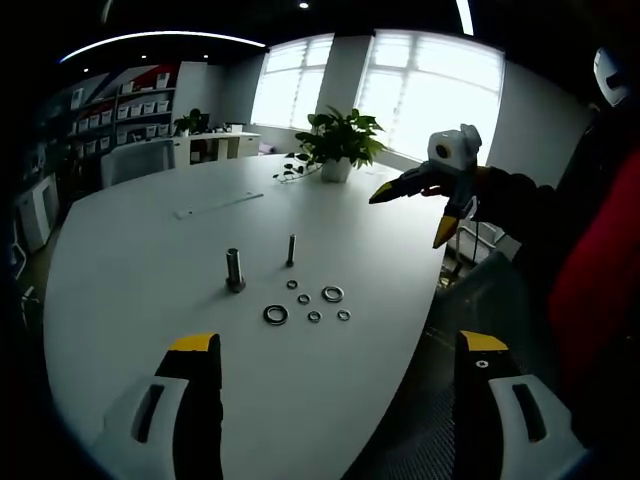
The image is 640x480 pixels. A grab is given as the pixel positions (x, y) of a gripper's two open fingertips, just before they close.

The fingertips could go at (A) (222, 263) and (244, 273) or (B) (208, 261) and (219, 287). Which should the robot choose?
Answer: A

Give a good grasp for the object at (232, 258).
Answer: [[221, 270], [246, 267]]

